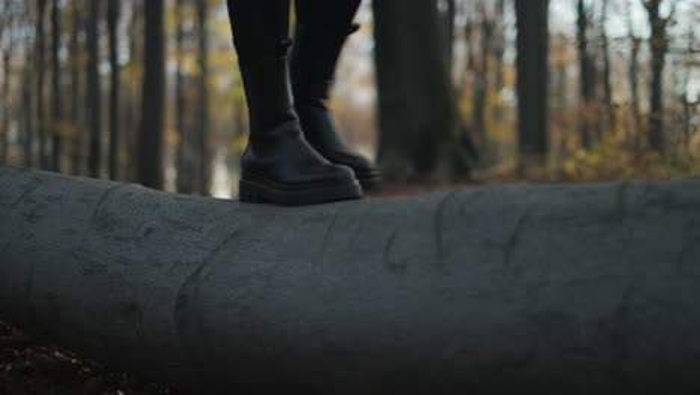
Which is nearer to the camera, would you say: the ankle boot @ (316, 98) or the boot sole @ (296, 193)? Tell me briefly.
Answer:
The boot sole, it seems.
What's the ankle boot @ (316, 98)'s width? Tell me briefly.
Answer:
About 0.09 metres across.
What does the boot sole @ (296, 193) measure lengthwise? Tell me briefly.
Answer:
Best guess, 0.27 metres.
